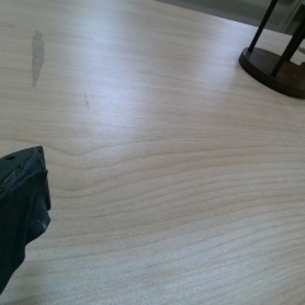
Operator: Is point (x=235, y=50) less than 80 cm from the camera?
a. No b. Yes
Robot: b
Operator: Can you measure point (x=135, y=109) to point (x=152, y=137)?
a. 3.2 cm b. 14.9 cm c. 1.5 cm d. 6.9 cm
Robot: a
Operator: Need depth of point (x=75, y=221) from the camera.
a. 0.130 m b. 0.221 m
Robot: a
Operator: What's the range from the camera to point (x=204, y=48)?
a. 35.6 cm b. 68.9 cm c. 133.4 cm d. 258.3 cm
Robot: a
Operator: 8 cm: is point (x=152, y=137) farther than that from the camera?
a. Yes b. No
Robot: a
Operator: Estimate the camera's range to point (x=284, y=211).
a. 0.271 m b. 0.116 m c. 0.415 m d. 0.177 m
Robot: d
